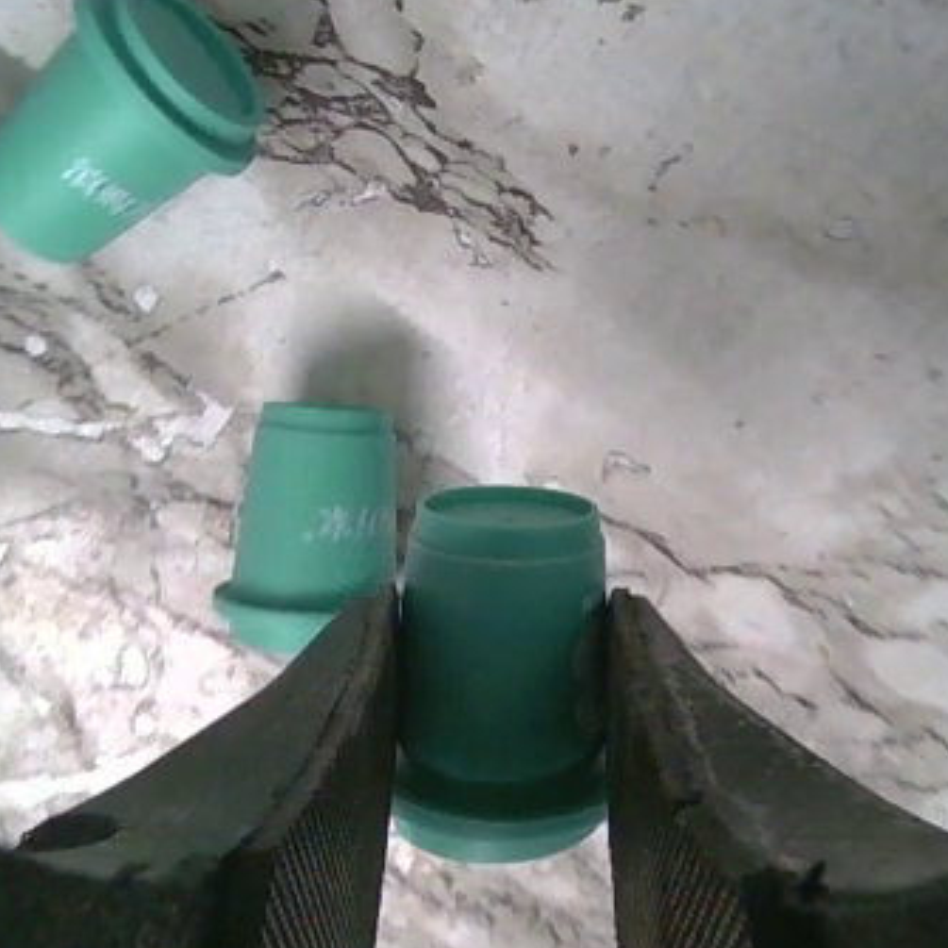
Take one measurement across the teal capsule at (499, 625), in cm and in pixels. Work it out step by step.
Real size ~ 4.7 cm
Endpoints: (499, 488), (499, 861)
Size in pixels = 861 - 488 = 373 px
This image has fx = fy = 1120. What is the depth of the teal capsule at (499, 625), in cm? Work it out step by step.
Depth = focal length * real size / size in pixels = 1120 * 4.7 / 373 = 14.1 cm
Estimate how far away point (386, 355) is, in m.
0.21
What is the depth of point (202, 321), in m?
0.21
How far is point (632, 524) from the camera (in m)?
0.22
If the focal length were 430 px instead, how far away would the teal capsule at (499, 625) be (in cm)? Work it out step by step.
Depth = focal length * real size / size in pixels = 430 * 4.7 / 373 = 5.4 cm
